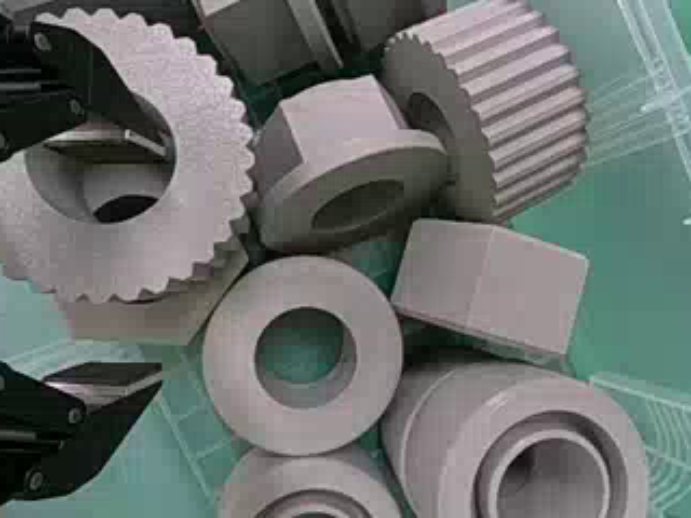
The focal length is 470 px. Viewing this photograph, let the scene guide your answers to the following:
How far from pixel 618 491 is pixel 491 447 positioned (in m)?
0.062

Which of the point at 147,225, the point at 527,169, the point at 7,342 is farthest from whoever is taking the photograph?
the point at 7,342

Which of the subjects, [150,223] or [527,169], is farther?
[527,169]

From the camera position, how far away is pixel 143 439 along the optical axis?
0.265m

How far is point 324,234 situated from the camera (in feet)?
0.800

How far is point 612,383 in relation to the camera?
0.875ft

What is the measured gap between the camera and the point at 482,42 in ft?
0.612

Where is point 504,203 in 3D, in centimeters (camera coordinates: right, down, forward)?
(7.1, -2.5, 20.6)

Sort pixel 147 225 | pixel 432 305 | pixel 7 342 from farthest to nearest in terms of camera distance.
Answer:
pixel 7 342, pixel 432 305, pixel 147 225

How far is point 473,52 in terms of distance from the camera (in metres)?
0.187

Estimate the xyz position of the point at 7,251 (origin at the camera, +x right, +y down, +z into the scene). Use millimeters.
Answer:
(-115, -3, 162)

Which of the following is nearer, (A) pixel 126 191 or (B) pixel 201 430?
(A) pixel 126 191

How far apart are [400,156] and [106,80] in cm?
11.2

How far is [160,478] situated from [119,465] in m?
0.024

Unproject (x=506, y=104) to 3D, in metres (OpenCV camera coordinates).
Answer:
(0.064, -0.061, 0.183)

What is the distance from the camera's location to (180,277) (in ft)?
0.556

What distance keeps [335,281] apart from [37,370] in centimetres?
17.7

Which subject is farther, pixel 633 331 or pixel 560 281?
pixel 633 331

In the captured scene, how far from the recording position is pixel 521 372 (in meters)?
0.204

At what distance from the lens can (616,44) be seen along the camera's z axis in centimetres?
17.5

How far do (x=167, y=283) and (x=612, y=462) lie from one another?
7.94 inches

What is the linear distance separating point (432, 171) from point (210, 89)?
106 mm

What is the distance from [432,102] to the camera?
221mm
